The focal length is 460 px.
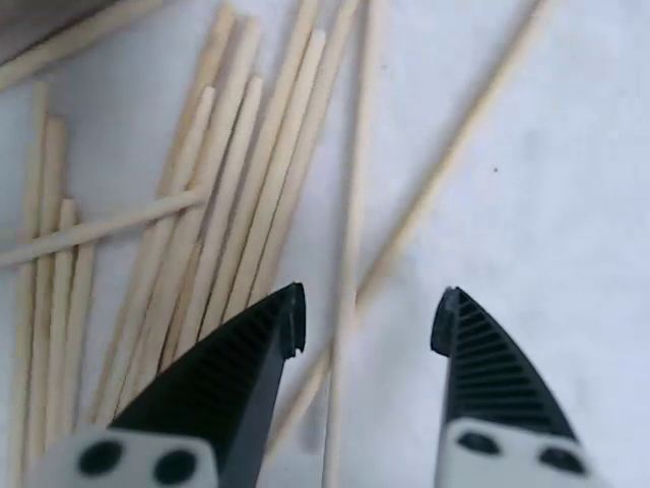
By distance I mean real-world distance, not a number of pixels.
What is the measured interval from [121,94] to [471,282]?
128mm

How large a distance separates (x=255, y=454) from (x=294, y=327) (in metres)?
0.035

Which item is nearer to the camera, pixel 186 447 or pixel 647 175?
pixel 186 447

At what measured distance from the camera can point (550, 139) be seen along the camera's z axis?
0.439 feet

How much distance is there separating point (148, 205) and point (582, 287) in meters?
0.138

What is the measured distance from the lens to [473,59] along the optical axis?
0.132m

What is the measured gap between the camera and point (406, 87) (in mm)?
136

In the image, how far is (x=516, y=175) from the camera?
0.137 meters

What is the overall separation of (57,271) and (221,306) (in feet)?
0.215

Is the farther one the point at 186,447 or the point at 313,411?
the point at 313,411

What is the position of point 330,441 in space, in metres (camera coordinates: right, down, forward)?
(0.004, 0.076, 0.171)

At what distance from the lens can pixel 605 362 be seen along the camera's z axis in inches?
5.76

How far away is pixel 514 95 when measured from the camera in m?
0.132

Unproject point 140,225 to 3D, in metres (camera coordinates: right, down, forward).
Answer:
(-0.061, -0.004, 0.158)

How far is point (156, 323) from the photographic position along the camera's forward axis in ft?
0.537

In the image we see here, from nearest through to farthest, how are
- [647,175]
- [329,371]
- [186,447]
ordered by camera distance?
[186,447] < [647,175] < [329,371]

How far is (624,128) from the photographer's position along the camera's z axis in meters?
0.130

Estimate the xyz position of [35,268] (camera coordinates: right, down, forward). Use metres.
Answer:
(-0.105, 0.012, 0.172)

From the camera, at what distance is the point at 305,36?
13.3 cm

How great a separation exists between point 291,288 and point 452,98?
72 millimetres

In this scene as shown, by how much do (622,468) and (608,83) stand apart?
125 millimetres

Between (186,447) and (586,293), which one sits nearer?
(186,447)

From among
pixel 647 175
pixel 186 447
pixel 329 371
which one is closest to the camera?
pixel 186 447
